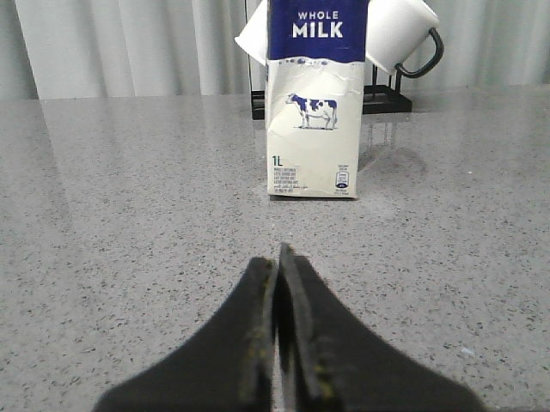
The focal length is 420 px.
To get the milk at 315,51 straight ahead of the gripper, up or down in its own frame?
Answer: up
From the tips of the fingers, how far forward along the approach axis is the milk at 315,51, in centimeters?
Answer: 21.8 centimeters
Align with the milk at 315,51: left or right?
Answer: right
